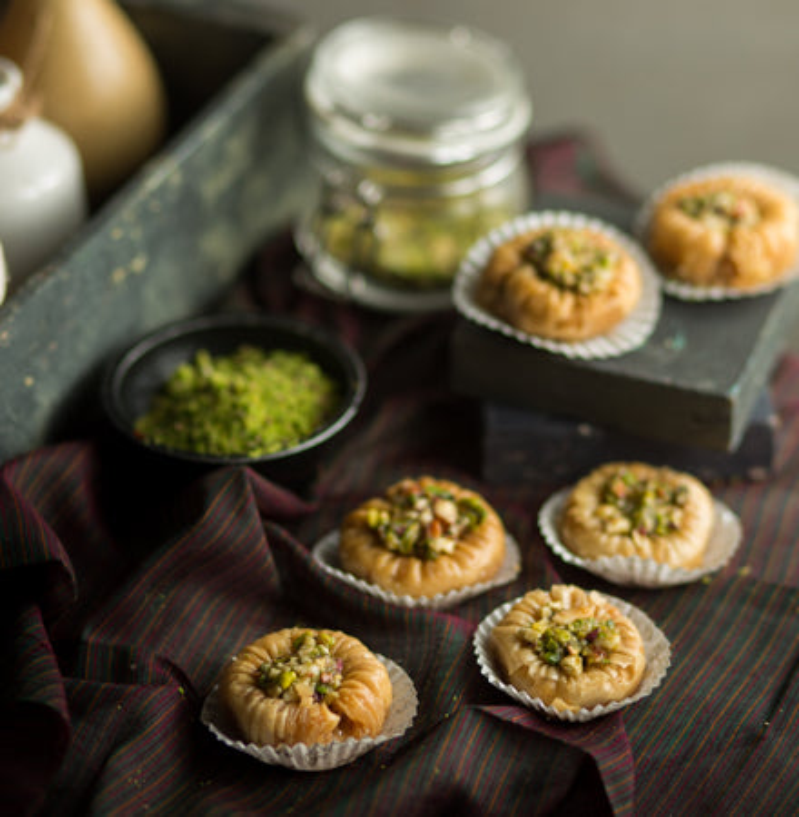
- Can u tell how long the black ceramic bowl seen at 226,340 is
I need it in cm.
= 9.3
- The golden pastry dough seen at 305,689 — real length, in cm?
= 5.1
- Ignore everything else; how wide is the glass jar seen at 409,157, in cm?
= 8.6
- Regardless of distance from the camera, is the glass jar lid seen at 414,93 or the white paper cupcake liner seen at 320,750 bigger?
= glass jar lid
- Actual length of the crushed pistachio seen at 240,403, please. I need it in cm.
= 7.0
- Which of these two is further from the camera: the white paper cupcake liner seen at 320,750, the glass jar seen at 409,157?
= glass jar
